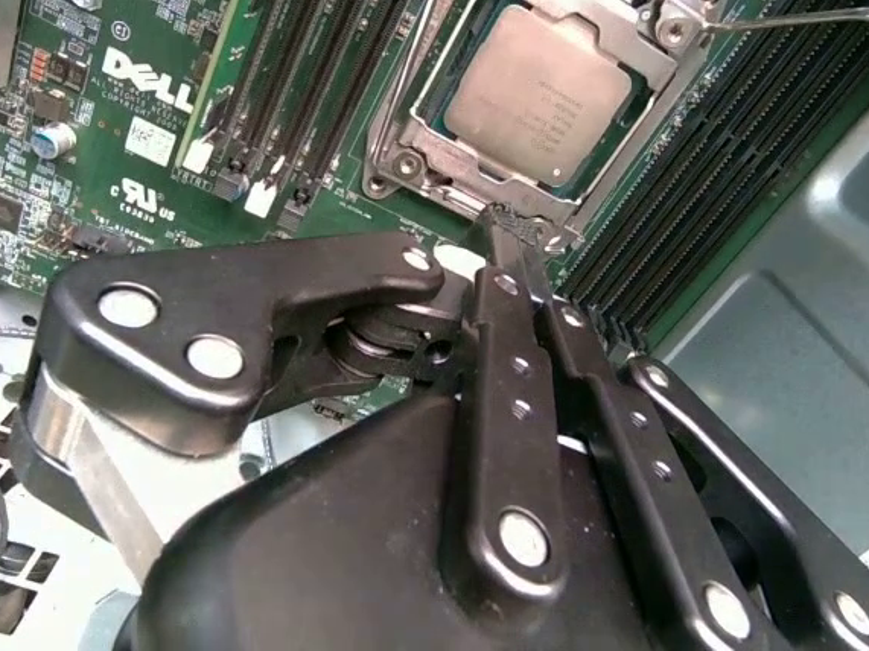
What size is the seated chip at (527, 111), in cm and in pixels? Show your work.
Actual size: about 4.4 cm
Edges: (496, 161), (585, 23)
Apparent size = sqrt((585 - 496)^2 + (161 - 23)^2) = 164 px
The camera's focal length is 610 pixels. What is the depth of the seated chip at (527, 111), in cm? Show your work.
Distance = focal length * actual size / apparent size = 610 * 4.4 / 164 = 16.4 cm
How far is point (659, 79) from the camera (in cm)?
16.8
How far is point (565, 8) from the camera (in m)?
0.158
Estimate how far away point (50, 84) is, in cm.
17.3
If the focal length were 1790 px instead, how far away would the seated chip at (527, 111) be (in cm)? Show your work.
Distance = focal length * actual size / apparent size = 1790 * 4.4 / 164 = 48.0 cm
